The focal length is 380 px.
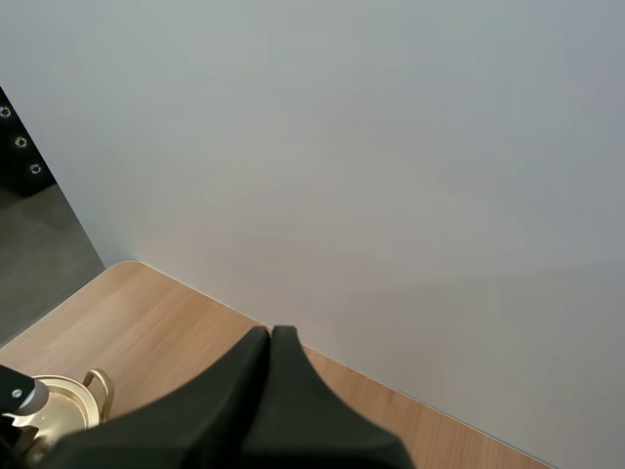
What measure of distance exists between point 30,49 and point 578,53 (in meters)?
0.58

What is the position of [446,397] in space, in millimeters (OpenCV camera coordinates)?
(179, 215, 509)

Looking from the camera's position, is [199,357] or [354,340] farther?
[199,357]

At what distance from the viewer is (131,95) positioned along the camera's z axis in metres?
0.43

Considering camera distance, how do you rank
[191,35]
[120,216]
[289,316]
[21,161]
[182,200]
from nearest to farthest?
[191,35] → [182,200] → [289,316] → [120,216] → [21,161]

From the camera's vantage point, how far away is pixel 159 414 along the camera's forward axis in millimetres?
61

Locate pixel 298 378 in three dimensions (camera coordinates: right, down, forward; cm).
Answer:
(-0.4, 3.0, 8.2)

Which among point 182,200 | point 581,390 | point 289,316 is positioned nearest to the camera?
point 581,390

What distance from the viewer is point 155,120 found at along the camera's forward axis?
0.44 metres

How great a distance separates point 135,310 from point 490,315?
0.56 meters

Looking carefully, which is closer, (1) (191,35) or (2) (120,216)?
(1) (191,35)

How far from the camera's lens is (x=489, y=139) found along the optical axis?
276 millimetres

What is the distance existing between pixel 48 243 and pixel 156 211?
63.42 inches

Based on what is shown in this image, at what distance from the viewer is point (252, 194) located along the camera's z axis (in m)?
0.44

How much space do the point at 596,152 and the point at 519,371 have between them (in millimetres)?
262

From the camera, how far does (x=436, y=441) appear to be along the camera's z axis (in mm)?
508

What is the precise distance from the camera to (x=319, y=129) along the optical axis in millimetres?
339

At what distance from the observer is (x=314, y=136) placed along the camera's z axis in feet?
1.14

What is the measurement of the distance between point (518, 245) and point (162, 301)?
1.891ft

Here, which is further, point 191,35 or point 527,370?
point 527,370

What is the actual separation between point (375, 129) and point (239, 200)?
0.678 ft

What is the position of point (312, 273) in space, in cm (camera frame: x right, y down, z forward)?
(-0.4, 4.4, 48.0)

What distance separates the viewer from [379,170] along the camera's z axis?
1.107 ft
